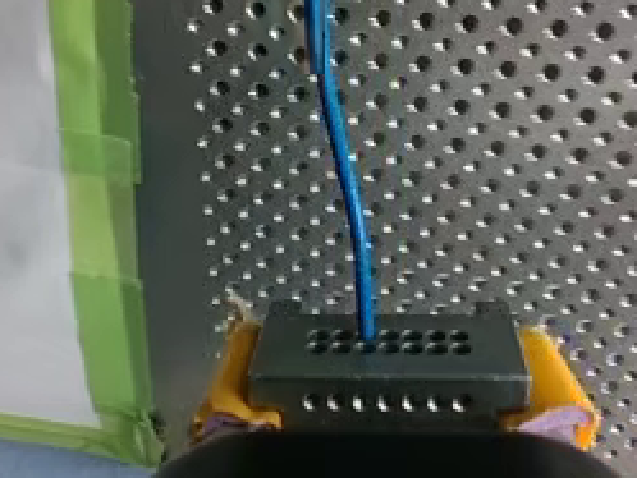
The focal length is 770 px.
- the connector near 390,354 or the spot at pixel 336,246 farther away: spot at pixel 336,246
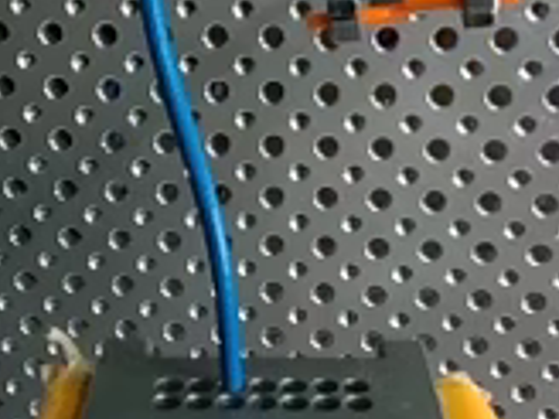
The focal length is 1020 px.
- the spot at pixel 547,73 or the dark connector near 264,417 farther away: spot at pixel 547,73
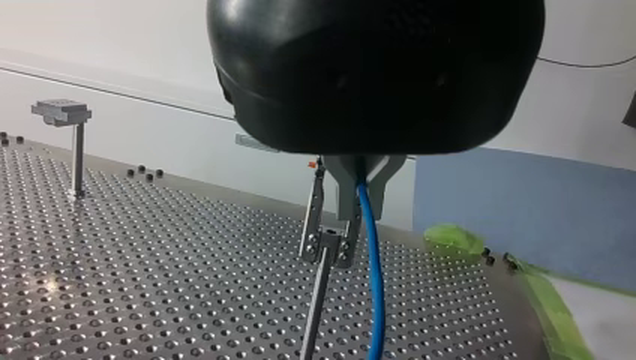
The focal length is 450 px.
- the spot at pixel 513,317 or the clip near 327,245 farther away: spot at pixel 513,317
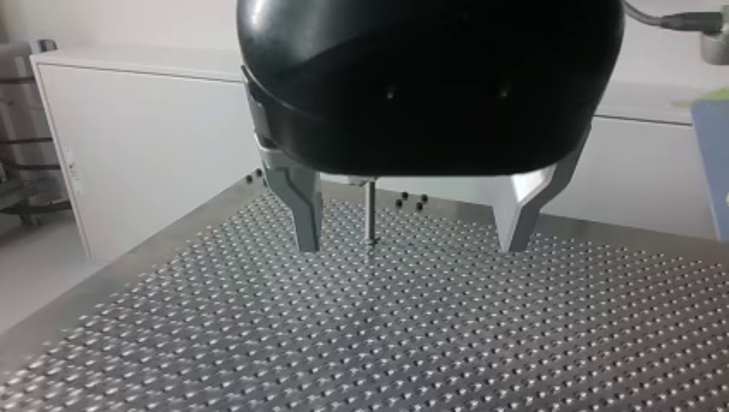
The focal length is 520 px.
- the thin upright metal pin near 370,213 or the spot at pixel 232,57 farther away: spot at pixel 232,57
